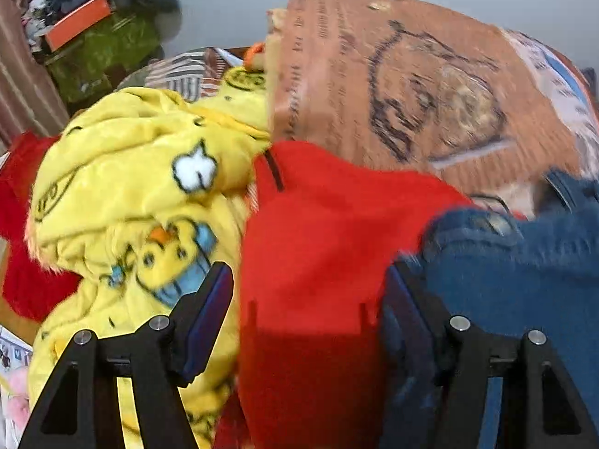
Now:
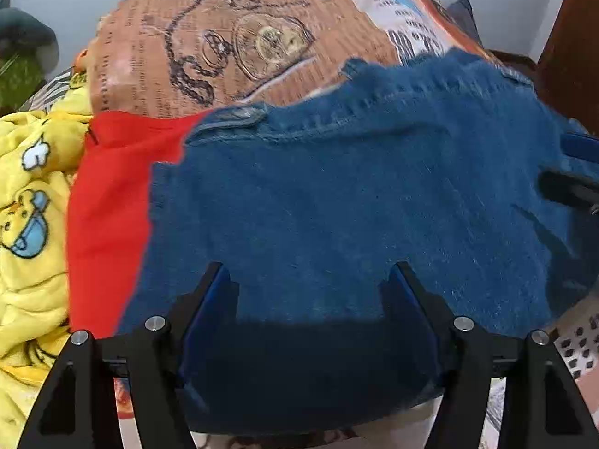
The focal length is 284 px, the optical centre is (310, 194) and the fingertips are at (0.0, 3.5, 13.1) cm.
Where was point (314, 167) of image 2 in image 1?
[540, 296]
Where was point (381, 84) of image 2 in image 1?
out of view
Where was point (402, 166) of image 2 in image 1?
[595, 312]
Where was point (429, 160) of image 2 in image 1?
out of view
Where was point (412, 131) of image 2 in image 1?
out of view
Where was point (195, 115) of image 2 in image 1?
[396, 174]
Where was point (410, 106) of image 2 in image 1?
out of view
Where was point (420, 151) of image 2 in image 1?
out of view
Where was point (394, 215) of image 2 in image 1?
[581, 355]
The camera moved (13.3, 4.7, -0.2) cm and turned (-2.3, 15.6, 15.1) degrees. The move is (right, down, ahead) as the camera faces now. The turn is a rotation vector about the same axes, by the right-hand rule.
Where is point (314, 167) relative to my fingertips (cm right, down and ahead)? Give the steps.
Match in image 1: (540, 296)
Lens distortion: too large to triangulate
Depth: about 18.4 cm
Right of the camera = (x - centre x) * depth / focal length = (314 - 310) * 18.4 / 284 = 0.3 cm
Down from the camera = (y - centre y) * depth / focal length = (167 - 194) * 18.4 / 284 = -1.7 cm
From the fingertips = (right, down, depth) - fingertips = (0.3, -1.7, 18.4) - (0.0, 3.5, 13.1) = (0.3, -5.2, 5.3) cm
Is that point where the fingertips would close? no
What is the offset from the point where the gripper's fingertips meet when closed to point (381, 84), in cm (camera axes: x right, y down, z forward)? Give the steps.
Match in image 1: out of view, so can't triangulate
Depth: about 19.3 cm
Right of the camera: about 5.2 cm
Down from the camera: about -8.1 cm
From the fingertips = (right, down, depth) - fingertips = (5.2, -8.1, 19.3) - (0.0, 3.5, 13.1) = (5.2, -11.6, 6.2) cm
Is that point where the fingertips would close? no
